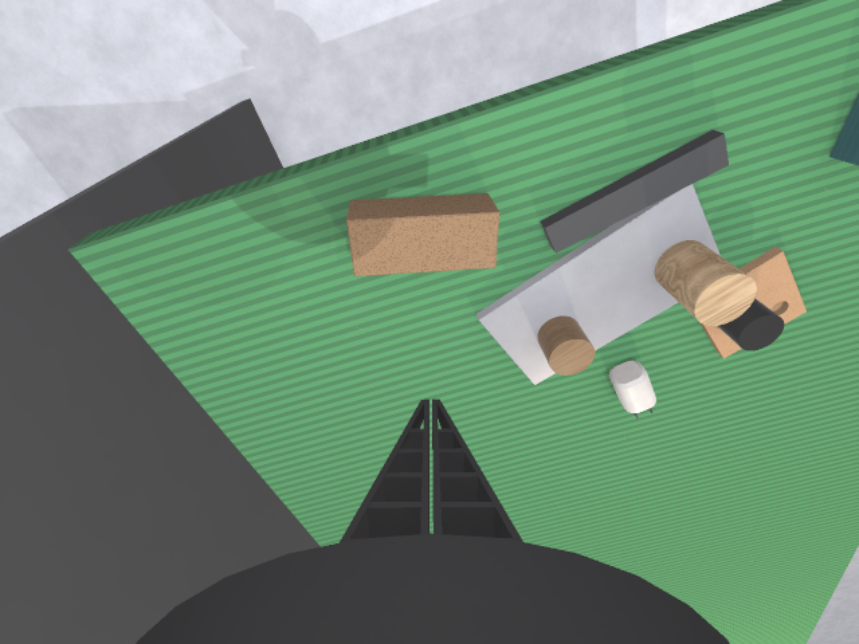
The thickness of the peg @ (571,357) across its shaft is 3.3 cm.
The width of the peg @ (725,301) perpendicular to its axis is 3.7 cm.
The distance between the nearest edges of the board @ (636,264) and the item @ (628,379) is 3.2 cm.
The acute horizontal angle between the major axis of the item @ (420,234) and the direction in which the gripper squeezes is 1 degree.
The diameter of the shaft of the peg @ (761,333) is 3.2 cm.
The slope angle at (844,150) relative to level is 90 degrees.
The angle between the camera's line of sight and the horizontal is 55 degrees.
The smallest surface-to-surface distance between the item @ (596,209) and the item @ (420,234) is 3.6 cm.
